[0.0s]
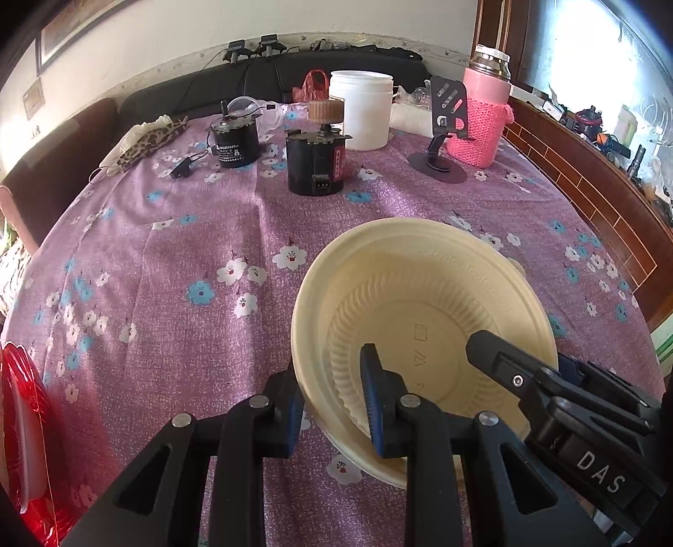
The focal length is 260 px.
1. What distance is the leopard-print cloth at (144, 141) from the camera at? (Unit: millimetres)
339
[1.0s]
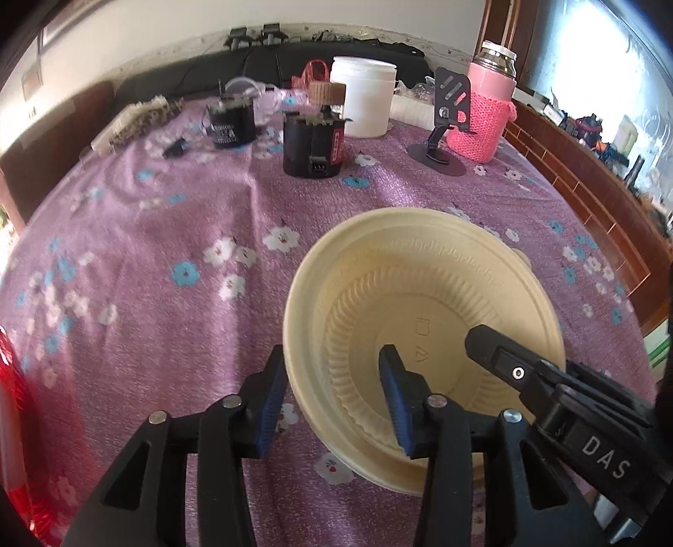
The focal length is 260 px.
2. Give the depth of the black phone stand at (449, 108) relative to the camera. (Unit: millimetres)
235
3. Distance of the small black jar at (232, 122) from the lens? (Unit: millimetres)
244
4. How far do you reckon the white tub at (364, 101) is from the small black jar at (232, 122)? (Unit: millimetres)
161
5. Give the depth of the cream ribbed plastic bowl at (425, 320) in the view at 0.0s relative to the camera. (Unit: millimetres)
156
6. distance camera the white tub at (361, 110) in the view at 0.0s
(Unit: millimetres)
268
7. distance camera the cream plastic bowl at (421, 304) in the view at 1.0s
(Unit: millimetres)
154
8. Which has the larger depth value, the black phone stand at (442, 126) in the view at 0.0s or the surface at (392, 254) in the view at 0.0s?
black phone stand at (442, 126) in the view at 0.0s
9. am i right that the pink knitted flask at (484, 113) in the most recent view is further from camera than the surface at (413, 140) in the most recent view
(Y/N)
N
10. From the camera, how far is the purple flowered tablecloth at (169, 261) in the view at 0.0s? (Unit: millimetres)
191
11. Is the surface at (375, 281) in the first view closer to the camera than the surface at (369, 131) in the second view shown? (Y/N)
Y
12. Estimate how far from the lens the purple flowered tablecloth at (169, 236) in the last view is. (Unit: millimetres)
177
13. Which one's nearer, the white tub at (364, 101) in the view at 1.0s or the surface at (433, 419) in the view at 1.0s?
surface at (433, 419) in the view at 1.0s
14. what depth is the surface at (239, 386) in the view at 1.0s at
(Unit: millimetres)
120
